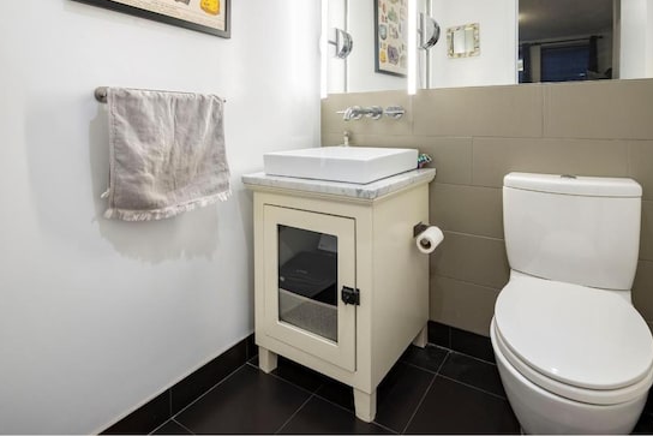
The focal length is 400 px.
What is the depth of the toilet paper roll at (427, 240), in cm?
149.7
